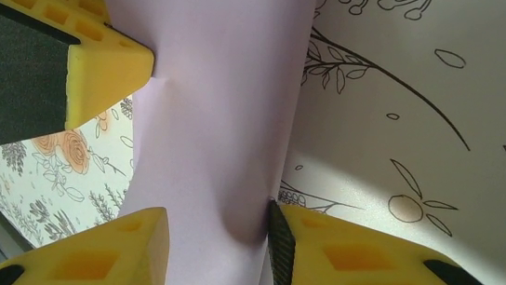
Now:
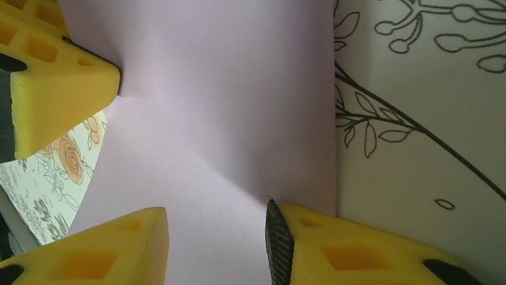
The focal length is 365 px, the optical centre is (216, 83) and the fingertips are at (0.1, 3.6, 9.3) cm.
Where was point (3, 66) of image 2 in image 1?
[63, 40]
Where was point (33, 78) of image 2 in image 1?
[87, 51]
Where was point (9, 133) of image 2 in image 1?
[62, 104]
